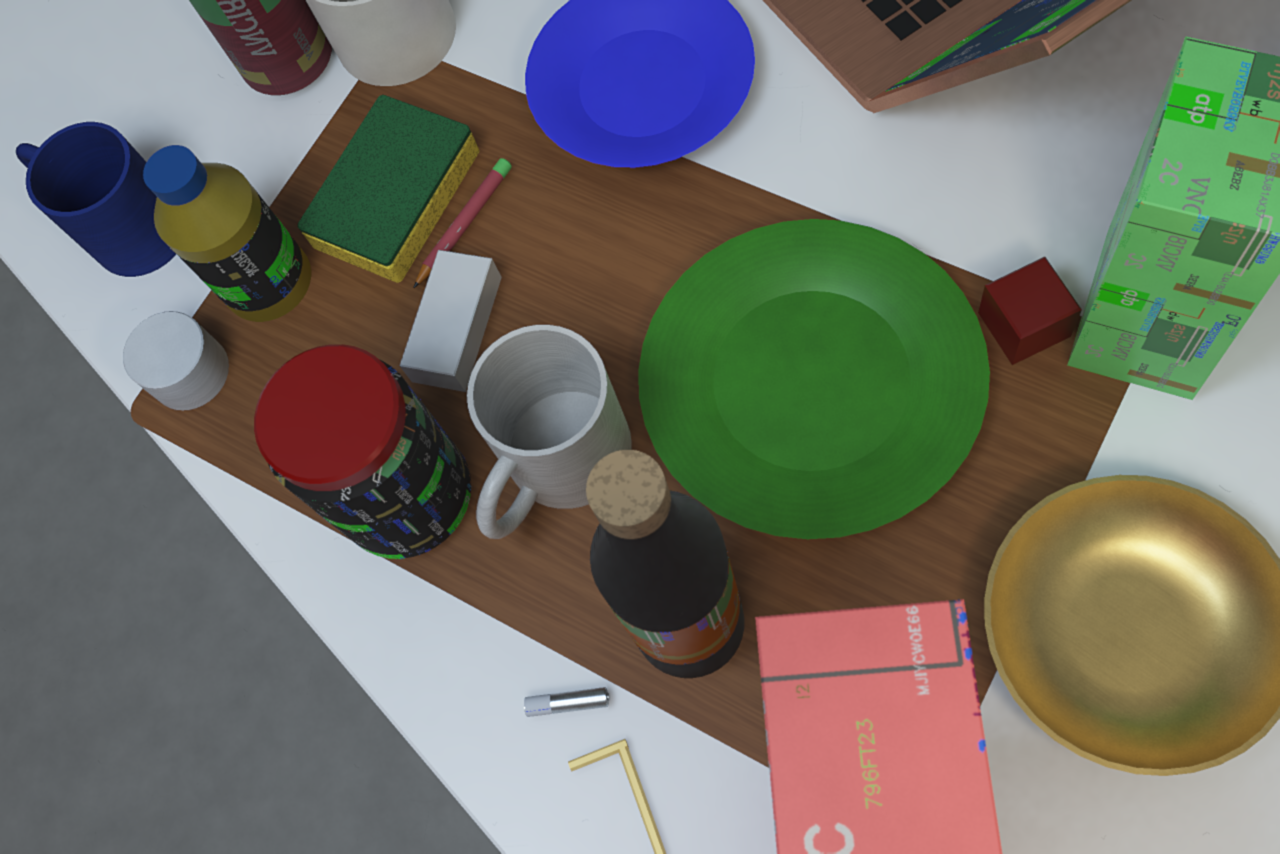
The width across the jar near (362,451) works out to 3.0 inches.
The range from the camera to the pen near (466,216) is 31.2 inches.
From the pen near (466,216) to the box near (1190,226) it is 16.6 inches.
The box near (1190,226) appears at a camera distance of 21.8 inches.
